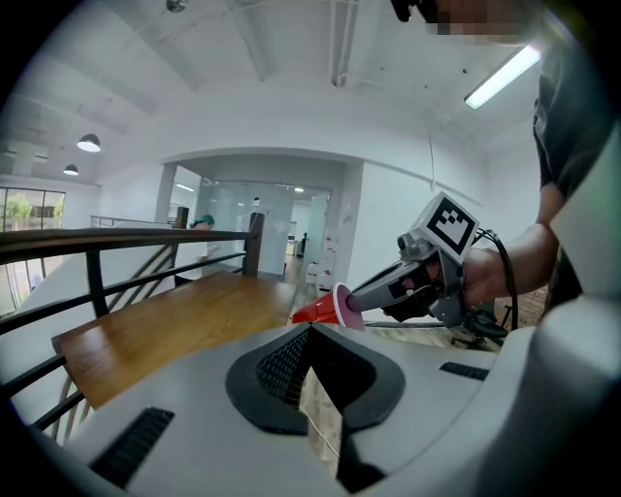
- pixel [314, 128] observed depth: 161.8 centimeters
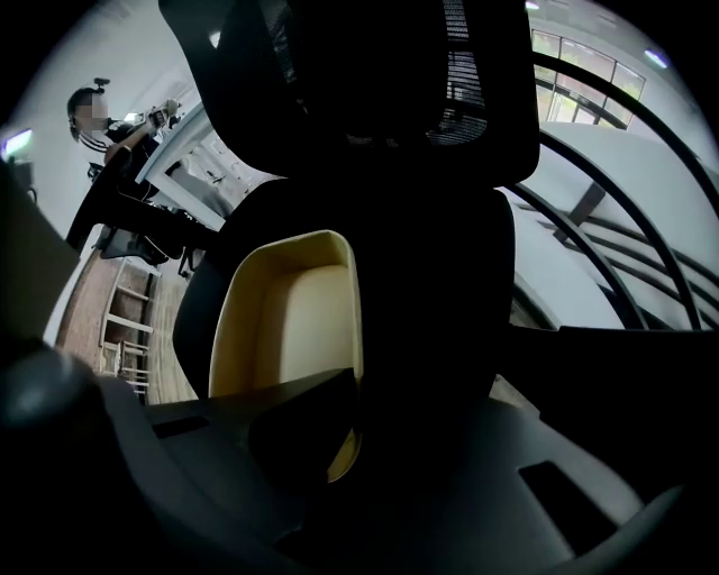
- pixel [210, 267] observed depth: 26.5 centimeters
